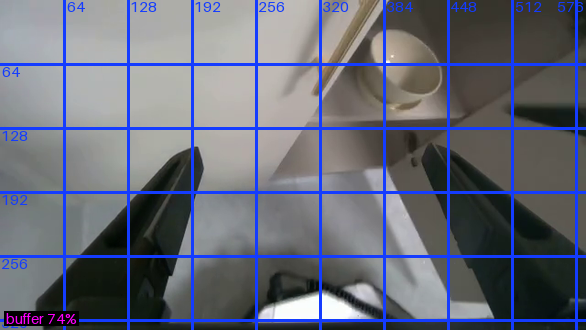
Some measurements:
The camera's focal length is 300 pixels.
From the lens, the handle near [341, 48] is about 299 millimeters away.
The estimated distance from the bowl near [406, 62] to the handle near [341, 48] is 365 millimeters.
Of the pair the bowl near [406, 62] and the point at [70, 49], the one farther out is the bowl near [406, 62].
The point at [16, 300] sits 426 millimeters from the camera.
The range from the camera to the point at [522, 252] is 73 millimeters.
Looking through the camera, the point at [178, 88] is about 343 millimeters away.
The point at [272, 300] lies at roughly 583 millimeters from the camera.
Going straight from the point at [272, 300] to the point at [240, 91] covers 412 millimeters.
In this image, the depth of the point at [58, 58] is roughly 270 millimeters.
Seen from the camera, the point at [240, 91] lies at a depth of 375 millimeters.
